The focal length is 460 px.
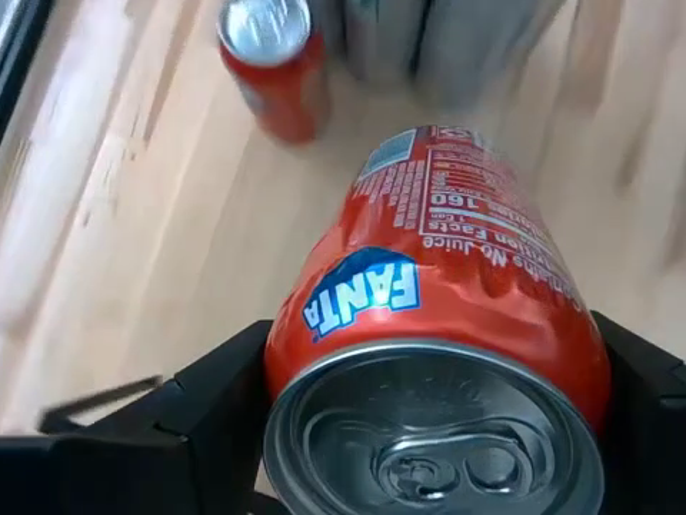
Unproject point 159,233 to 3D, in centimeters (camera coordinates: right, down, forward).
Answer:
(-17.0, -2.2, 43.1)

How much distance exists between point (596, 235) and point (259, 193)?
303 mm

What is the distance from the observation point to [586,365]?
67 mm

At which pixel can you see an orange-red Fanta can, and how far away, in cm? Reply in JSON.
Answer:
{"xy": [439, 272], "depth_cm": 6.8}

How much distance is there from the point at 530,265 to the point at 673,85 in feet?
1.589

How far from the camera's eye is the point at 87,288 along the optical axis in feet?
1.401

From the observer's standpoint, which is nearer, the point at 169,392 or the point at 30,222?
the point at 169,392

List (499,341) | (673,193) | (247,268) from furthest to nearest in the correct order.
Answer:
(673,193) → (247,268) → (499,341)

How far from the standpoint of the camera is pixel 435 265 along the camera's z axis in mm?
70

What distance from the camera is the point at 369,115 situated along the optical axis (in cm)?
39.1

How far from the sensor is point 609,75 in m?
0.435

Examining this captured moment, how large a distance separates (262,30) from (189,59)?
214 millimetres

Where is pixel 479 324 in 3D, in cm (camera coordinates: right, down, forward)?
(1.9, 0.9, 6.3)

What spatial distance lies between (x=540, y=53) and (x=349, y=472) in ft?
1.541

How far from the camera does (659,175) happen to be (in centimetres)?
42.1

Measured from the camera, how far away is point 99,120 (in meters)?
0.448

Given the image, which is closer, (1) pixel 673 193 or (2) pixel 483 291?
(2) pixel 483 291

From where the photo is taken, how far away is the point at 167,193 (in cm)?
43.6
